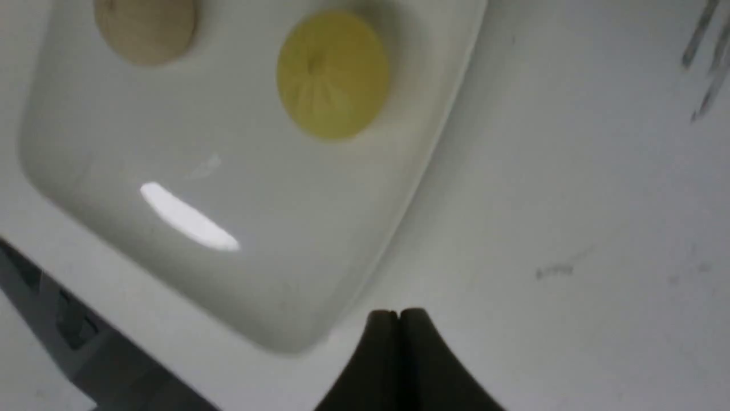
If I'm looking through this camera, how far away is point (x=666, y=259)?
23.8 centimetres.

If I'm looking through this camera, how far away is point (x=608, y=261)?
24.6 centimetres.

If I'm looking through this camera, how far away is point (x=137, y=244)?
32.8 centimetres.

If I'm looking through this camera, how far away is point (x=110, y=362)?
35.5 centimetres.

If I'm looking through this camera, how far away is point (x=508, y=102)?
25.1 centimetres.

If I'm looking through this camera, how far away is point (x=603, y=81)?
23.6 centimetres.

